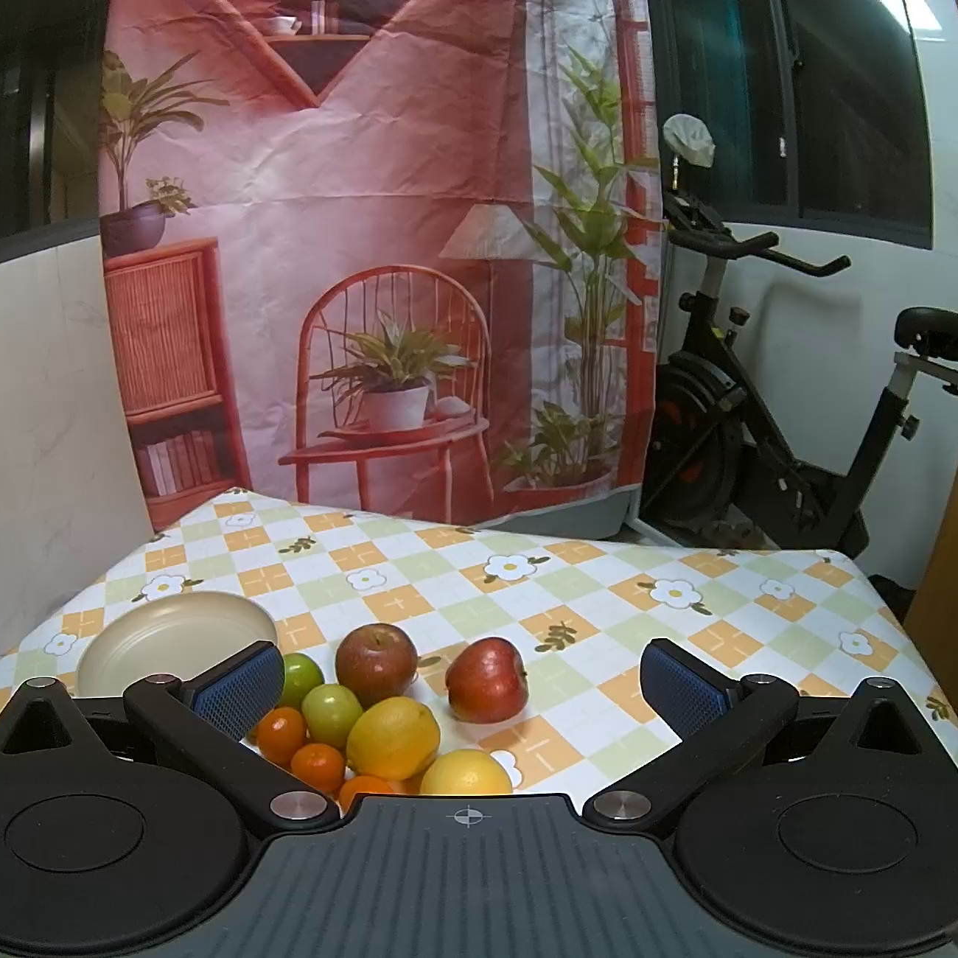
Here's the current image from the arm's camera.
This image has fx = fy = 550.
For someone looking through this camera's viewfinder, is the green apple located at column 333, row 710 on their right or left?
A. right
B. left
=> B
If this photo were cut into a left photo and a right photo, which one, left or right, would the green apple located at column 333, row 710 mostly be missing from?
A. right
B. left
=> A
In a mirror-image copy of this photo, is the orange located at column 317, row 763 to the left or right of the red apple located at column 485, row 680?
A. left
B. right
=> B
